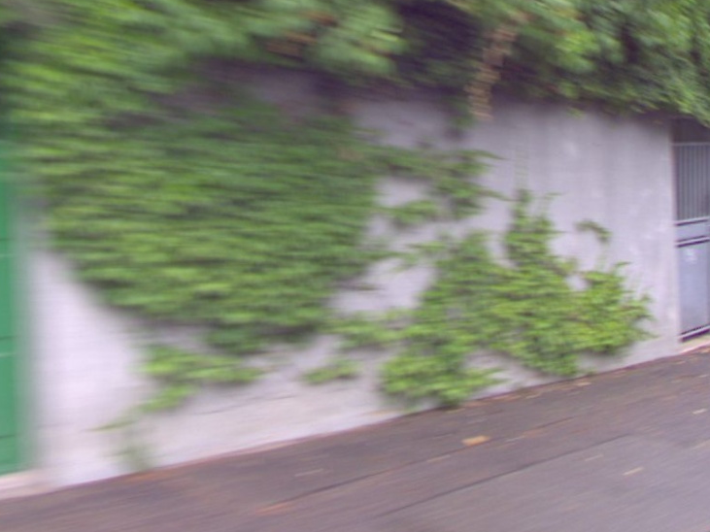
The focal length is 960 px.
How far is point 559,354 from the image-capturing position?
7.73 meters

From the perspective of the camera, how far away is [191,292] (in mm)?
5137

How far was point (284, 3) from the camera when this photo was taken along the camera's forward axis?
4740 millimetres

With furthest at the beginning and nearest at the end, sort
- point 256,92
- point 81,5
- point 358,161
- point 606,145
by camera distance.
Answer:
1. point 606,145
2. point 358,161
3. point 256,92
4. point 81,5

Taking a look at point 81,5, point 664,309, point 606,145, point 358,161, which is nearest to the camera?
point 81,5

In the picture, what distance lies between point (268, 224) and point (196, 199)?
1.69 feet

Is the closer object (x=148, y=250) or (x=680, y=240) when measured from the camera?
(x=148, y=250)

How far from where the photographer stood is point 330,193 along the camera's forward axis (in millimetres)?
5793

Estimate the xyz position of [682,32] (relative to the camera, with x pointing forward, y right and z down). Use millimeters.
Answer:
(7588, 2509, -1736)

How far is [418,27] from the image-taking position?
6.24 m

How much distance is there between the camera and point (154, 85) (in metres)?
4.76

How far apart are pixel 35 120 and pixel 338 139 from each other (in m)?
2.01

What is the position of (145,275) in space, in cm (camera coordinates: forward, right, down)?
(497, -110, 5)

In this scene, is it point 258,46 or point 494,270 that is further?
point 494,270

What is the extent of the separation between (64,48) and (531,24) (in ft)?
10.4

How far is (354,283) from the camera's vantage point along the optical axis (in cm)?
615

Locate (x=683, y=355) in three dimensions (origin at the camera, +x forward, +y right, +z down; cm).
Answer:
(916, 298, 78)

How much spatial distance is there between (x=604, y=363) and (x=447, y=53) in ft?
10.8

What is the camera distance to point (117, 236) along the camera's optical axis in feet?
15.8

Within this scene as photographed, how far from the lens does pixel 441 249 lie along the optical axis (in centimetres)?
671

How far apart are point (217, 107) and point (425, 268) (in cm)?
202

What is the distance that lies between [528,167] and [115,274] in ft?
12.4

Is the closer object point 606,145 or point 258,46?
point 258,46
